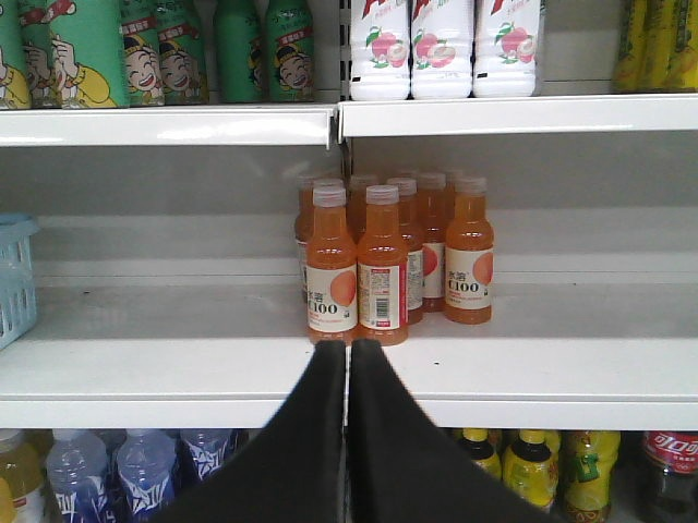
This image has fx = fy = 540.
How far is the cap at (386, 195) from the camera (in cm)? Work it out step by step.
Real size: about 3.8 cm
Edge pixels: (366, 195), (398, 195)
Apparent size = 398 - 366 = 32 px
Distance from the camera = focal length * real size / apparent size = 540 * 3.8 / 32 = 64.1 cm
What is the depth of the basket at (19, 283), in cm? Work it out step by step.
Real size: about 15.9 cm
Edge pixels: (19, 214), (19, 336)
Apparent size = 336 - 214 = 122 px
Distance from the camera = focal length * real size / apparent size = 540 * 15.9 / 122 = 70.4 cm
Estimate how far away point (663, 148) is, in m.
0.812
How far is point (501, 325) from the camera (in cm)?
72.4
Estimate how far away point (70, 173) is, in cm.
86.4
